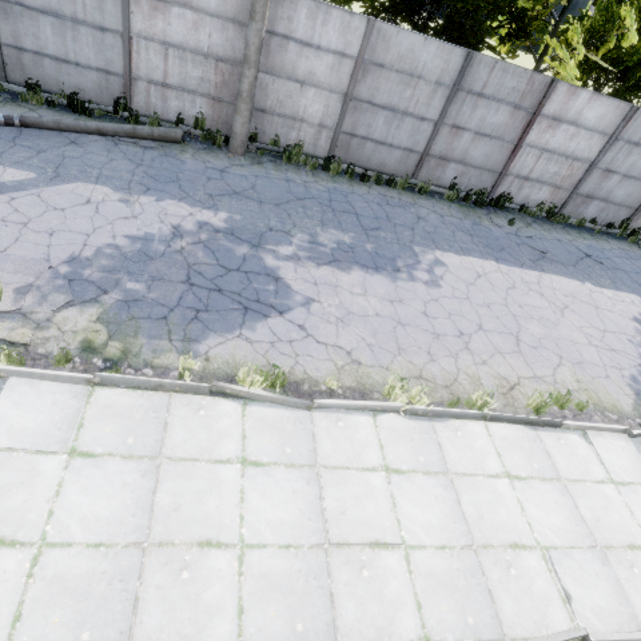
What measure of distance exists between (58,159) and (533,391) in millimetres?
10891

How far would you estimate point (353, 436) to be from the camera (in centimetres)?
616

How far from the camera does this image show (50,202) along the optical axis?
26.5 feet

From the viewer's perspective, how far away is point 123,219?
834cm

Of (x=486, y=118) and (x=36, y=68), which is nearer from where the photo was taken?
(x=36, y=68)

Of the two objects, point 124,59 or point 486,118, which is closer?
point 124,59

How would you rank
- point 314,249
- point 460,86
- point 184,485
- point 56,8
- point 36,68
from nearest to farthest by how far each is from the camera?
point 184,485 → point 314,249 → point 56,8 → point 36,68 → point 460,86

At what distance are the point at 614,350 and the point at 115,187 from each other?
11.7m

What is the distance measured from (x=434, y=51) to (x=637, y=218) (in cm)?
1035

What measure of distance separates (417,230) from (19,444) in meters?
10.0

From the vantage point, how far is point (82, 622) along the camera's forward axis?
3.74 meters

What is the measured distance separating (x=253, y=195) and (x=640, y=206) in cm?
1432

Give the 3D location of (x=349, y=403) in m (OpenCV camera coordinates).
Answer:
(0.43, 1.27, 6.40)

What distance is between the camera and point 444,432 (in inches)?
265

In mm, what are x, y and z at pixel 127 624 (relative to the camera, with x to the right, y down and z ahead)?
(-1806, 2845, 3835)

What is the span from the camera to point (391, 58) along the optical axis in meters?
11.8

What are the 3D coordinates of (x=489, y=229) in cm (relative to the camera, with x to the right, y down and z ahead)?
(510, -274, 1323)

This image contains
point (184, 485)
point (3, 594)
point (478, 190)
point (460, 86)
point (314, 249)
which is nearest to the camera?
point (3, 594)

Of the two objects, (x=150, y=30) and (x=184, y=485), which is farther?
(x=150, y=30)

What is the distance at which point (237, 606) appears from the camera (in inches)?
165

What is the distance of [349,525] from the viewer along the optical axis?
16.9 feet

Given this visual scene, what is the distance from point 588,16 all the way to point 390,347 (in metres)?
15.1

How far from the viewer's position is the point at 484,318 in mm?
9475
